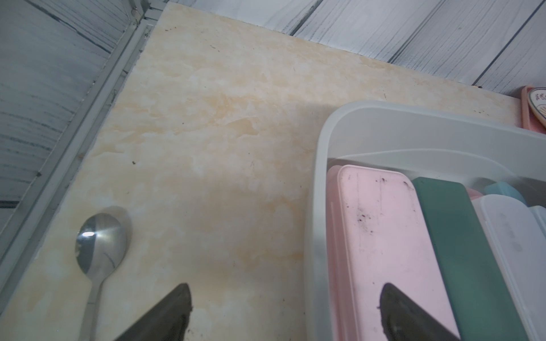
Between the silver spoon near 98,245 and point 486,207, the more distant from the lens is point 486,207.
Point 57,283 has a depth from the camera of 148 mm.
In this image, the depth of point 436,278 is roughly 152 mm.
Comparing point 85,50 with the pink case near 381,236, the object at greater depth is point 85,50.
The distance from the camera to point 175,248 is 174 mm.
